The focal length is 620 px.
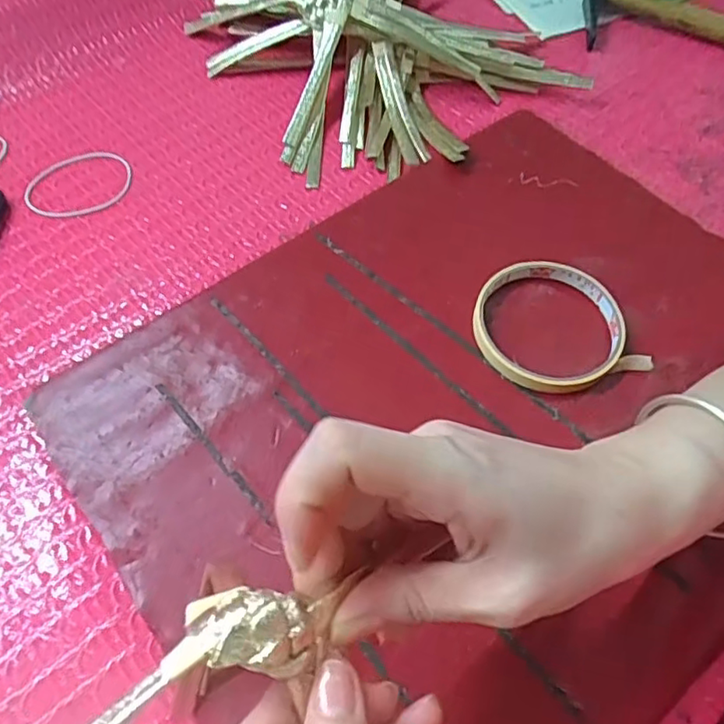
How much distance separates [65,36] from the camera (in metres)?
0.522

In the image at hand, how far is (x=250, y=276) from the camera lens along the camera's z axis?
37.3cm

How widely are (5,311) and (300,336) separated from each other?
188 millimetres

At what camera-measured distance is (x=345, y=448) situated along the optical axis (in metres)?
0.160

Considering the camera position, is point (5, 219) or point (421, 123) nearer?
point (5, 219)

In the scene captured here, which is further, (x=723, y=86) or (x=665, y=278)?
(x=723, y=86)

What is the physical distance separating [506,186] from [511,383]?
0.524ft

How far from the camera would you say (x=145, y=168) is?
1.494 feet

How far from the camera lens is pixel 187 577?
280 mm

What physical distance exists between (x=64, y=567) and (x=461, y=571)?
8.35 inches

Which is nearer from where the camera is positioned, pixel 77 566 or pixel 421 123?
pixel 77 566

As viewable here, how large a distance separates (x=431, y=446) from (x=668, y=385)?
0.227m

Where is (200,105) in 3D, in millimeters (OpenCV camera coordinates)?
(-129, -205, 499)

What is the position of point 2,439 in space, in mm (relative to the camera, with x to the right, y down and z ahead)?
(-194, 42, 336)

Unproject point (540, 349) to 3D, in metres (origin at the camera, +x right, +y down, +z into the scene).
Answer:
(0.099, -0.007, 0.345)

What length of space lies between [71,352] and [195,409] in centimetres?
10.0

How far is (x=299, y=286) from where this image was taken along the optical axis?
372 millimetres

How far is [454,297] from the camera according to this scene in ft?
1.207

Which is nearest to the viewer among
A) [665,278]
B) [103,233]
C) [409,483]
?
[409,483]

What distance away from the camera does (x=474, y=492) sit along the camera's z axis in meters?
0.167

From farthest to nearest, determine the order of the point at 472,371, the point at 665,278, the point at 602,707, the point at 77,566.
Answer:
the point at 665,278 → the point at 472,371 → the point at 77,566 → the point at 602,707

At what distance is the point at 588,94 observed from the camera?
1.620ft

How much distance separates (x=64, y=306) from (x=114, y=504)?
15.2cm
